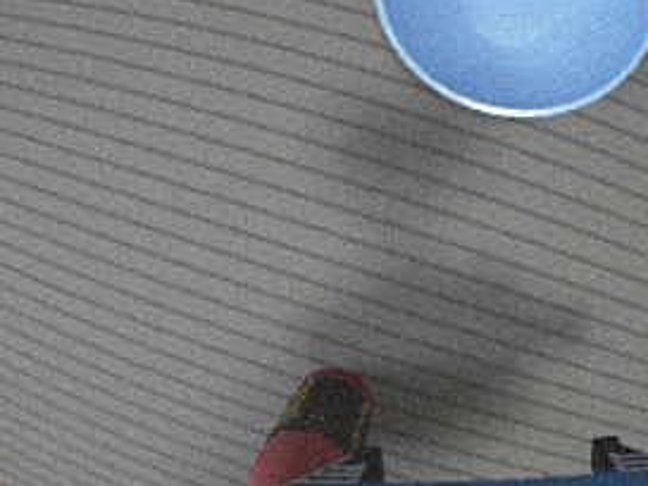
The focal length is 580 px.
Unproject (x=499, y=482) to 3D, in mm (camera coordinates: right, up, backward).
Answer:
(24, -34, -74)

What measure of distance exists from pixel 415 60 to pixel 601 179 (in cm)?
12.6

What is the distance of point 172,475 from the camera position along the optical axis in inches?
15.38

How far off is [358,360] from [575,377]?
0.436 ft

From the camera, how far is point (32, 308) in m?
0.392

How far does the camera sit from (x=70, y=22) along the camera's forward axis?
35.0 centimetres

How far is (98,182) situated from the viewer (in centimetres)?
36.2

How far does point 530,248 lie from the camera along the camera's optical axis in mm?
310

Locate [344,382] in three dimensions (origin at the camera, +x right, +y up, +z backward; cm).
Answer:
(1.1, -8.0, -33.0)

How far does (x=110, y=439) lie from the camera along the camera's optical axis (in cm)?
39.7

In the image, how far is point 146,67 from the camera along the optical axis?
34.3 centimetres

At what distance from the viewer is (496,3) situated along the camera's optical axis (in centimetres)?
28.9
